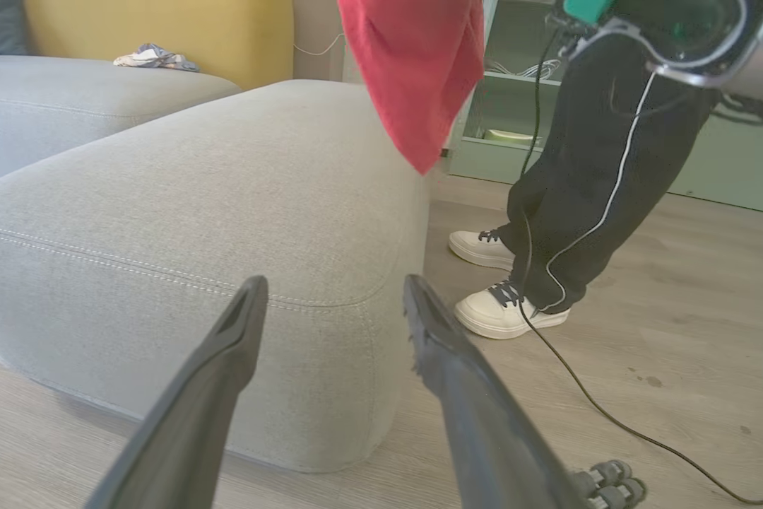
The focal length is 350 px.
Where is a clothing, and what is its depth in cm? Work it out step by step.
Location: (588, 193)
Edge pixels: (543, 151), (650, 211)
Apparent size = √((650 - 543)² + (211 - 151)²) = 123 px
Real size ≈ 20.8 cm
Depth = focal length · real size / apparent size = 350 · 20.8 / 123 = 59.2 cm
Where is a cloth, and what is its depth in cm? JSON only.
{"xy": [151, 57], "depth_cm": 100.6}
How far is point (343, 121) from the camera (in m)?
0.653
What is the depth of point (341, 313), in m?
0.304
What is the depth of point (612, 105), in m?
0.499
